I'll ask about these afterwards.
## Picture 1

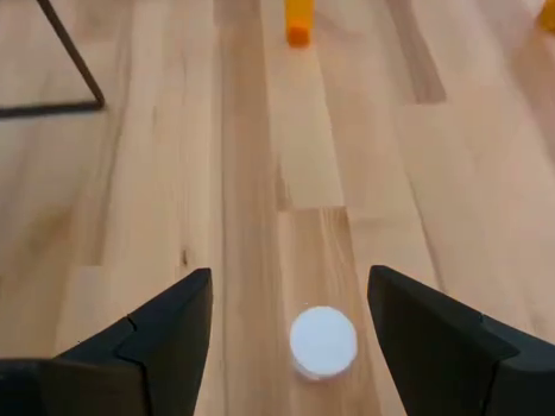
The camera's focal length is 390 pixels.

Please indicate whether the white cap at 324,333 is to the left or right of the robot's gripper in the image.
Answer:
Right
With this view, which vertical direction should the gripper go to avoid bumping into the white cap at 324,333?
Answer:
Up
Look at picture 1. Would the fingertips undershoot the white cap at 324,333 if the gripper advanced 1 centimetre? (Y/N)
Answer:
Y
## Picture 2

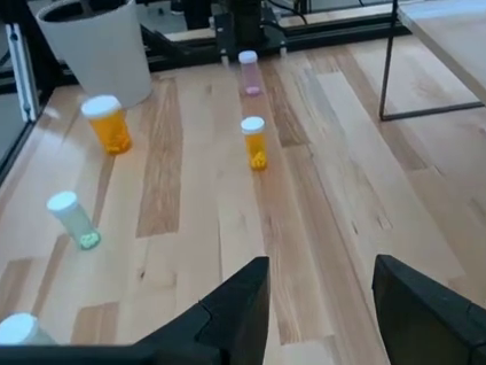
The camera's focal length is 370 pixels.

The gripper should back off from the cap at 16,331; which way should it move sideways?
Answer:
Right
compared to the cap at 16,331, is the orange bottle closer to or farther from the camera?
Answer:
Farther
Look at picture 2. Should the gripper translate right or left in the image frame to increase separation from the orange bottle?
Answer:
Right
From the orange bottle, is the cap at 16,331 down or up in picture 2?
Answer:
Down
